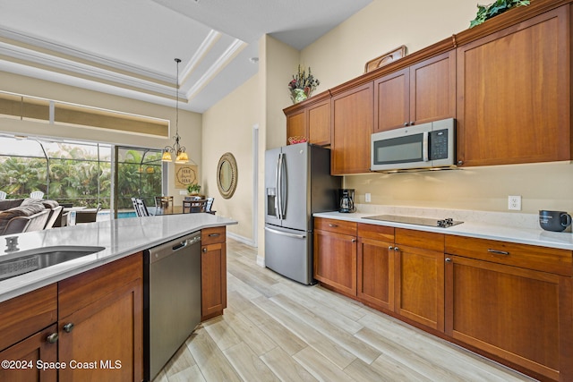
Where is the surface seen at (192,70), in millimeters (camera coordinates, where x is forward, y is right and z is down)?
(5016, -1988, -2568)

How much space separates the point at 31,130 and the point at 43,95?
764mm

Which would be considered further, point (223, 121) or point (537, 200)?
point (223, 121)

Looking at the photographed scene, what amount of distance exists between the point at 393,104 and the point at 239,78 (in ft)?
11.9

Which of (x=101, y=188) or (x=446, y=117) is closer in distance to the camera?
(x=446, y=117)

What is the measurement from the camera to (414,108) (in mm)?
2240

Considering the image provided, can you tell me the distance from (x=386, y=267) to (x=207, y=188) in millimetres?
5800

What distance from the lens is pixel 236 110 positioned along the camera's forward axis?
5.52 metres

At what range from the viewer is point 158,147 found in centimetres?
646

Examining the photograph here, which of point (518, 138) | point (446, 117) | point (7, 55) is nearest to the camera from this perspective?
point (518, 138)

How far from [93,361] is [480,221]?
281cm

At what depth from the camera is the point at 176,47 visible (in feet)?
14.4

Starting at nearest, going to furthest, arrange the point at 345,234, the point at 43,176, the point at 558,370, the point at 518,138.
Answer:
1. the point at 558,370
2. the point at 518,138
3. the point at 345,234
4. the point at 43,176

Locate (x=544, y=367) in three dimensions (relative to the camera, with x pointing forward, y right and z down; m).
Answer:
(1.41, 1.55, 1.06)

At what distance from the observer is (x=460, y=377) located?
4.91ft

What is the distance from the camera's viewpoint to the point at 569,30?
151cm

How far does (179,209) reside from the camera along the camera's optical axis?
4.55 meters

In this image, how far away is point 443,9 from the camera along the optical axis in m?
2.36

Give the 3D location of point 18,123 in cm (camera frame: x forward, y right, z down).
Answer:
(472, -536, -136)

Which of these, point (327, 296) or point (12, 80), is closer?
point (327, 296)

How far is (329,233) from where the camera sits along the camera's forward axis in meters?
2.73

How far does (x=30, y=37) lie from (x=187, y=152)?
3.58m

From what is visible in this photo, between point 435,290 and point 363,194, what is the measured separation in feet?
4.57
